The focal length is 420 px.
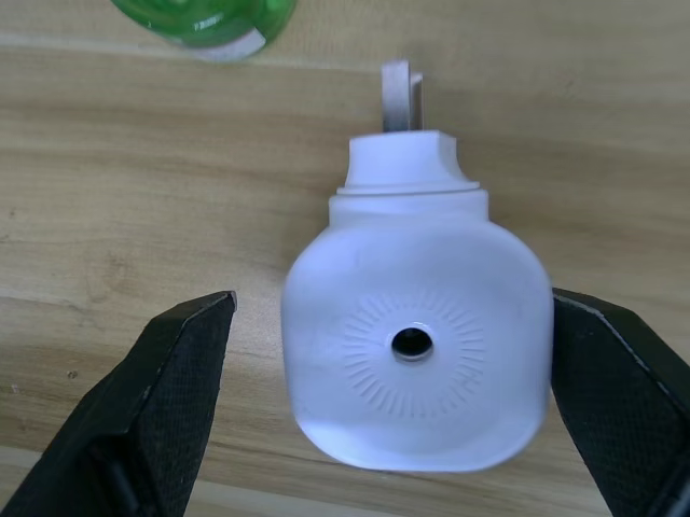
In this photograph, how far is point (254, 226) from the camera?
12.1 centimetres

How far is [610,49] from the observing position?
10.1 centimetres

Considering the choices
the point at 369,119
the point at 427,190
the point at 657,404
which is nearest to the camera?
the point at 657,404

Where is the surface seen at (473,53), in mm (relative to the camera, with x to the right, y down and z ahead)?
(32, -53, 104)

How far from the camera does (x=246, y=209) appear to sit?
0.393 feet

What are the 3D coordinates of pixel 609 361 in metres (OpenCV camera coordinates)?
(0.045, 0.017, 0.071)

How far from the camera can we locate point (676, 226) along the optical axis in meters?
0.106

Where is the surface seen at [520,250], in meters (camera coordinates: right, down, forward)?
(0.033, -0.002, 0.079)

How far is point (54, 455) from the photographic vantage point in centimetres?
5.6

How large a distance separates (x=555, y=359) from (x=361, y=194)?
0.176 feet

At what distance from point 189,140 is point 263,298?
5.0cm

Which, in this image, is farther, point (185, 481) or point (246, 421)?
point (246, 421)

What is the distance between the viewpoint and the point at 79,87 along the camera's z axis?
0.389 ft

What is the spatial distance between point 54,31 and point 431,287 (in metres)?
0.126

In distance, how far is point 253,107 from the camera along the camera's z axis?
0.374 ft

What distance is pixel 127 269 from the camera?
128mm

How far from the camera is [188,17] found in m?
0.087

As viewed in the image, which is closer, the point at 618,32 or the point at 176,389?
the point at 176,389

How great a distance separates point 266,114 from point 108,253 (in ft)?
0.213

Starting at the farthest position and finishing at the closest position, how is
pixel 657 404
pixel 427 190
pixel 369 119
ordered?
pixel 369 119
pixel 427 190
pixel 657 404

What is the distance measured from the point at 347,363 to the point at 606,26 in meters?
0.101

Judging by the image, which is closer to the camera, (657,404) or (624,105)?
(657,404)
